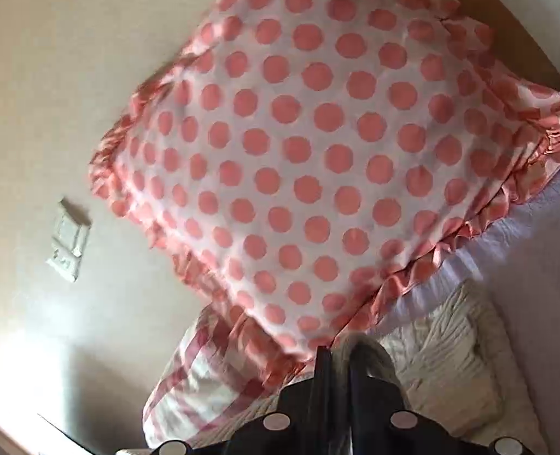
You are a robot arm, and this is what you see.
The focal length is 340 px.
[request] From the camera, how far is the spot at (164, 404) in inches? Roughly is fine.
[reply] 20 inches
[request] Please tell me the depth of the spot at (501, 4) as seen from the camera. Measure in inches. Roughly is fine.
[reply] 11 inches
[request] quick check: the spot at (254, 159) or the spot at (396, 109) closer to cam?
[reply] the spot at (396, 109)
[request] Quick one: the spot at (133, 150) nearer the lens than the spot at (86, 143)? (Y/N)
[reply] Y
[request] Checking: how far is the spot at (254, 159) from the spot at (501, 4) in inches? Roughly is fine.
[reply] 14 inches
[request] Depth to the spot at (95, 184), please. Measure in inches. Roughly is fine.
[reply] 18 inches
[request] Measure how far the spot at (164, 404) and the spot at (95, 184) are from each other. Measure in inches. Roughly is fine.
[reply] 15 inches
